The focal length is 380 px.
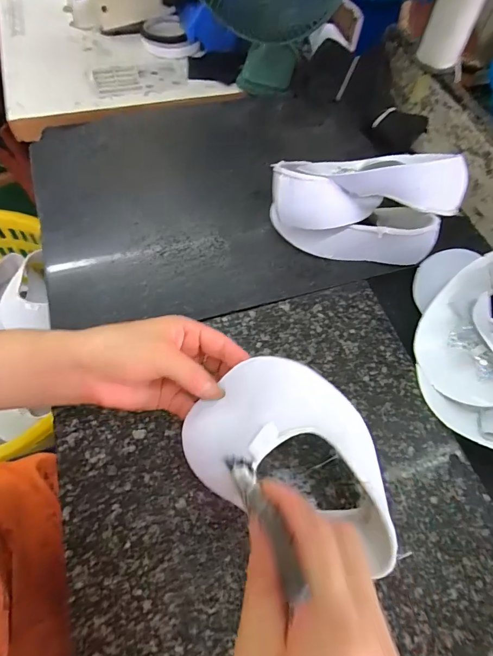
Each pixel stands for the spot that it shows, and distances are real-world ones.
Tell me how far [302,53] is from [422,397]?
0.52 meters

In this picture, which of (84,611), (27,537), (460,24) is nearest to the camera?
(84,611)

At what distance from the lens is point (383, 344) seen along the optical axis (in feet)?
1.30

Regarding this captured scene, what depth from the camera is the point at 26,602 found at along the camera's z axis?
319 millimetres

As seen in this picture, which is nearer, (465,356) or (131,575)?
(131,575)

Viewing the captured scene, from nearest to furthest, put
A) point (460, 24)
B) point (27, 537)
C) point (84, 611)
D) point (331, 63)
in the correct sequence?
1. point (84, 611)
2. point (27, 537)
3. point (460, 24)
4. point (331, 63)

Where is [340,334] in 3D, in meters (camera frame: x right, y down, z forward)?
(0.098, 0.007, 0.398)

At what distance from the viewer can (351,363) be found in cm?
38.3

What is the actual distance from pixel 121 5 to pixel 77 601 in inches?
32.31

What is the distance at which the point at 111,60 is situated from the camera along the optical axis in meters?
0.64

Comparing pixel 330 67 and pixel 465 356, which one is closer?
pixel 465 356

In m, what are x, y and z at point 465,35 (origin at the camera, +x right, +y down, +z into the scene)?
(0.257, -0.345, 0.448)

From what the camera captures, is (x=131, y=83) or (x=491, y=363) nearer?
(x=491, y=363)

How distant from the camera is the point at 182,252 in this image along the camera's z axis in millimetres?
440

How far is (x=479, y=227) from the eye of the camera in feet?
1.63

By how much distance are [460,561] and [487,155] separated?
0.44 meters

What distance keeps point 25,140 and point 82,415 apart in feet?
1.59

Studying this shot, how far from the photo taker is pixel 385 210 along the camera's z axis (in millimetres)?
426

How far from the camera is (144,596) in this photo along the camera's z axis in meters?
0.28

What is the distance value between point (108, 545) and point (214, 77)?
0.68 meters

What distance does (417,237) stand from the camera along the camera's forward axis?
0.40 m

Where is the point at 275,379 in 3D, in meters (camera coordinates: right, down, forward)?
(0.021, 0.037, 0.275)

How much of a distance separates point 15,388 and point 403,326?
14.66 inches
